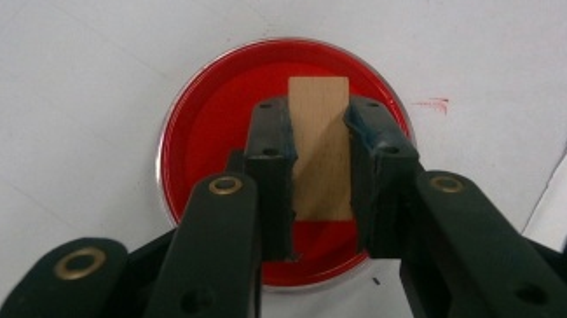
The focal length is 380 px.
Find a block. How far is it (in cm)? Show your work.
Position in the image: (320, 140)
Edges: (318, 76), (322, 220)
Size in the image = √((322 - 318)² + (220 - 76)²) = 144 px
True size ≈ 3.7 cm
Depth = focal length · true size / size in the image = 380 · 3.7 / 144 = 9.8 cm
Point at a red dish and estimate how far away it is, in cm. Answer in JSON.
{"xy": [215, 130], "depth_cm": 11.8}
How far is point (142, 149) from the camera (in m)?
0.13
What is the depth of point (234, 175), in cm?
7.9
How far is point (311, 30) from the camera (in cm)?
13.8
